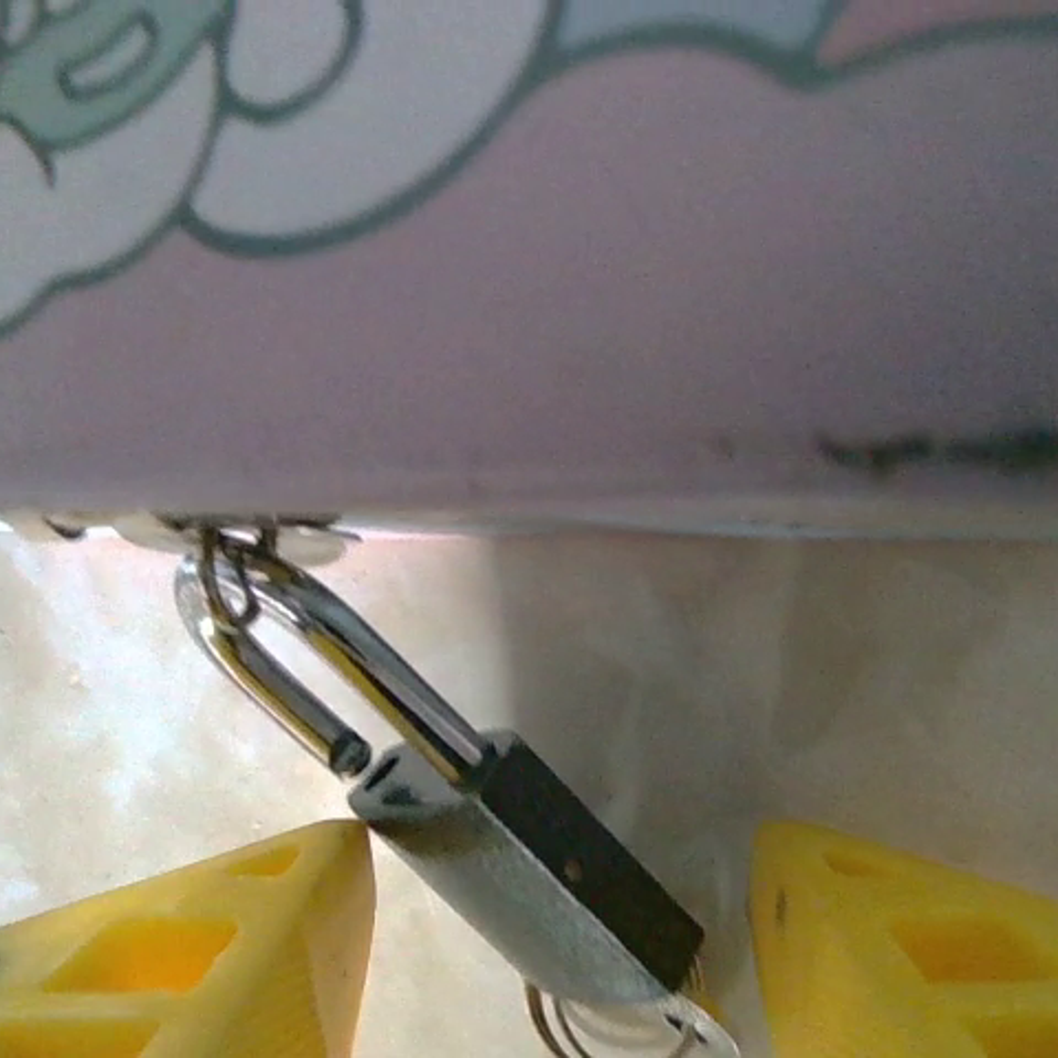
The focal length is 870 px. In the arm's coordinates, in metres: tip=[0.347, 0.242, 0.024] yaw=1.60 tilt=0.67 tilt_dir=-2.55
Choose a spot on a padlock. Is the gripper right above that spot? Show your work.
Padlock: pixel (463, 803)
Spot straight below the gripper: (561, 865)
Error right in the image ≈ -0.003 m
Error up in the image ≈ 0.009 m
Image right, in the arm's axes = (cos(yaw), sin(yaw)) = (cos(1.60), sin(1.60)) = (-0.029, 1.000)
Image up, in the arm's axes = (-sin(yaw), cos(yaw)) = (-1.000, -0.029)
Move = error right · image right + error up · image up = -0.003 · (-0.029, 1.000) + 0.009 · (-1.000, -0.029) = (-0.009, -0.003) m
Goal = tip + move = (0.347, 0.242) + (-0.009, -0.003) = (0.338, 0.239) m
Distance to move = √((-0.009)² + (-0.003)²) = 0.009 m
Lined up (within 0.02 m)? 0.009 < 0.02, so yes
